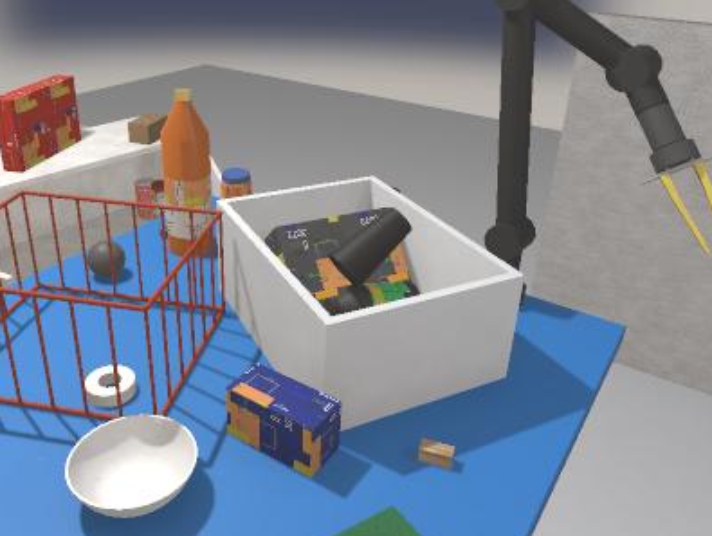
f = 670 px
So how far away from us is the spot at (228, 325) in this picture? 1079 millimeters.
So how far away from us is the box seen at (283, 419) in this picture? 795 millimeters.
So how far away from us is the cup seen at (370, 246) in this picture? 953 millimeters.
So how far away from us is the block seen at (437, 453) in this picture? 836 millimeters.
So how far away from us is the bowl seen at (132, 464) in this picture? 803 millimeters.
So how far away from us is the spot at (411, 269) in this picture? 1149 millimeters.
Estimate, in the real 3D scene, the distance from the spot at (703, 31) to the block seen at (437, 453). Straight line: 1828 millimeters.
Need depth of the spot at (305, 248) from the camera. Approximately 1056 millimeters.
